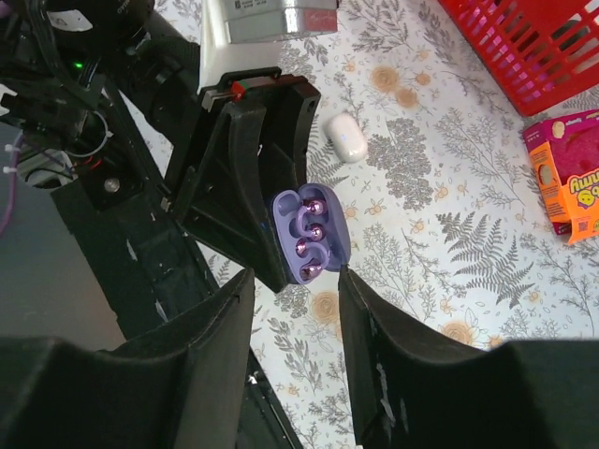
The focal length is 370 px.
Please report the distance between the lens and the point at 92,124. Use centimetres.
44.7 cm

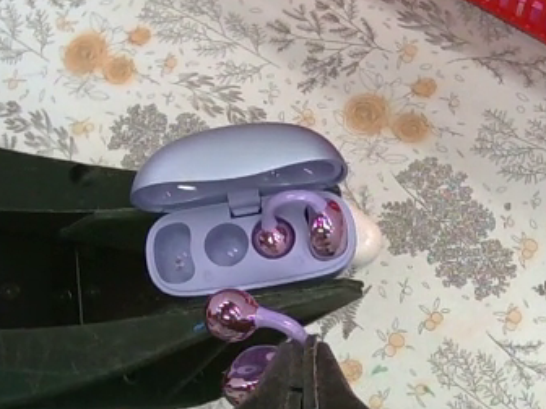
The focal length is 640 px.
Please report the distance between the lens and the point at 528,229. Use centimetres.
50.7 cm

